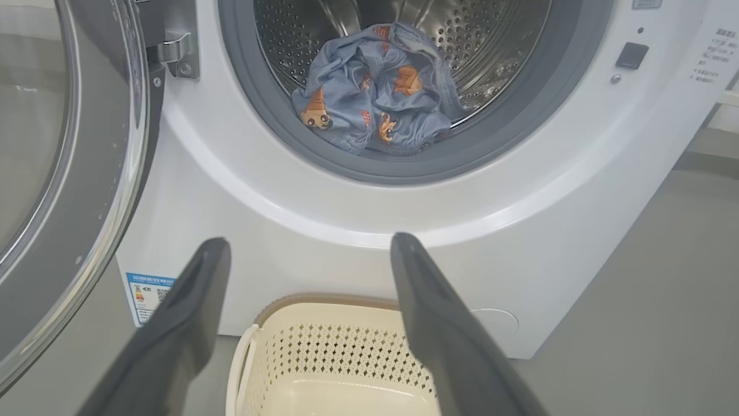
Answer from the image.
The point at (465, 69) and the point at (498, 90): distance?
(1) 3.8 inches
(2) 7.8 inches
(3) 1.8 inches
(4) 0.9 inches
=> (3)
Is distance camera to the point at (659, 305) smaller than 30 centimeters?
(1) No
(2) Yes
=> (1)
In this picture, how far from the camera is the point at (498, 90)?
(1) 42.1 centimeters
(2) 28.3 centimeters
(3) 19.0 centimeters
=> (1)
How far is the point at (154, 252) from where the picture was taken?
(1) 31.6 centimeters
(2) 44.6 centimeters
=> (2)
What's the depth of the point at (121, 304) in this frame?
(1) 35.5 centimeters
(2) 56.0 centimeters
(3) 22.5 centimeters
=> (2)
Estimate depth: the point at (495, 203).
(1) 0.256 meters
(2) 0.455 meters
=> (2)
